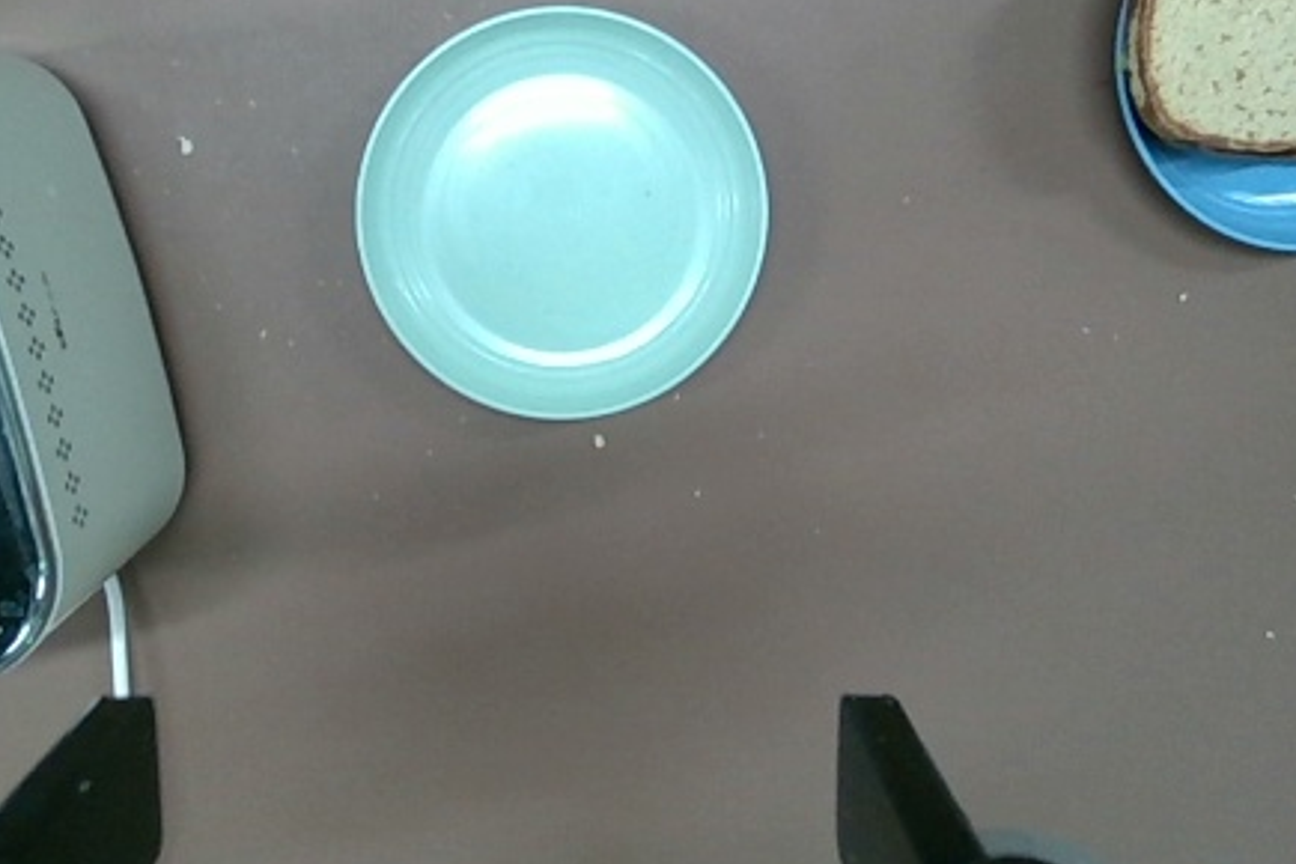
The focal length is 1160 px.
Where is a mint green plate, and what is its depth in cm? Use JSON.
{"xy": [561, 213], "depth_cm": 57.3}
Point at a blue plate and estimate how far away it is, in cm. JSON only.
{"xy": [1276, 204], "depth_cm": 58.4}
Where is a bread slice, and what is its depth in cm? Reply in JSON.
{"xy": [1276, 19], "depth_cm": 52.7}
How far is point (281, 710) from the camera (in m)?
0.60
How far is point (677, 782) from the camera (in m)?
0.61
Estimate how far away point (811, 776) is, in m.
0.61
